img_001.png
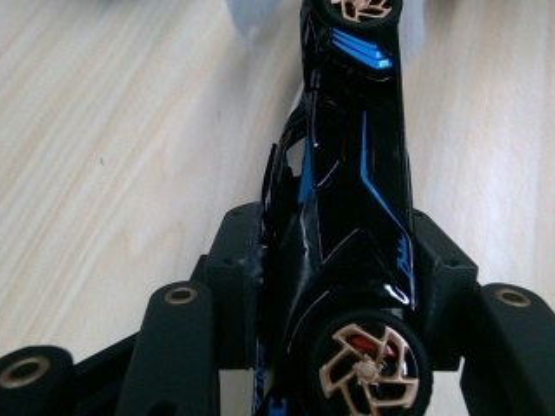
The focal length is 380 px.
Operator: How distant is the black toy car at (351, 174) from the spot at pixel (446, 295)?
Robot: ~3.1 cm.
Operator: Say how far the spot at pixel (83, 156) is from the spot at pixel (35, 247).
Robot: ~4.3 cm.
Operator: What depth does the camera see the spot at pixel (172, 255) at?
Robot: ~14.6 cm.
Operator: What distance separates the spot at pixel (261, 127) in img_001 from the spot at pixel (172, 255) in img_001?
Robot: ~6.6 cm.
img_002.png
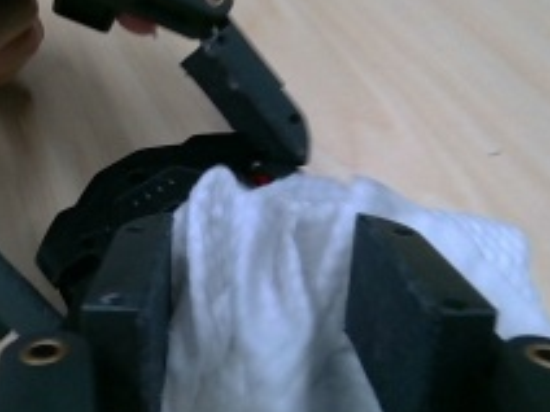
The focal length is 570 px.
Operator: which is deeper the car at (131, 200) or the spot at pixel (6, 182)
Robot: The spot at pixel (6, 182).
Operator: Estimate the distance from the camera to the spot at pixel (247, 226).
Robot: ~10.2 cm.
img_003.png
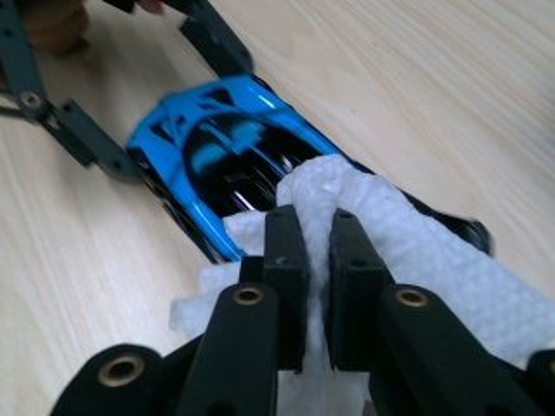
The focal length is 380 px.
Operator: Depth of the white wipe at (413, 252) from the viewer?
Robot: ~9.9 cm.
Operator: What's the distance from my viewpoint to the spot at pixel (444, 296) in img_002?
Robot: ~7.3 cm.
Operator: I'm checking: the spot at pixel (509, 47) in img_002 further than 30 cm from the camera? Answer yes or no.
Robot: No.
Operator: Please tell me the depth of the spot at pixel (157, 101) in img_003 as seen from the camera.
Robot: ~19.5 cm.
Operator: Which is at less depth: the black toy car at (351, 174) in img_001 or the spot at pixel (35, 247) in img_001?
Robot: The black toy car at (351, 174) in img_001.
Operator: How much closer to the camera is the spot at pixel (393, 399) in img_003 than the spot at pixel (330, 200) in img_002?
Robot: 5.0 cm.
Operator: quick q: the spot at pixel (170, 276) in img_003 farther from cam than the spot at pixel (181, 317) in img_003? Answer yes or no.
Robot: Yes.
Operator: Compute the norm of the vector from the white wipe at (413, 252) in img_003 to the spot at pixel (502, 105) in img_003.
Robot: ~13.3 cm.
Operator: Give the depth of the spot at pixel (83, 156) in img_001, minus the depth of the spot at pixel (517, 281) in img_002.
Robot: 5.6 cm.
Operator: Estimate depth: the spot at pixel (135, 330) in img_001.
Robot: ~13.6 cm.
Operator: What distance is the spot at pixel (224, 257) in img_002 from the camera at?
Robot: ~9.8 cm.
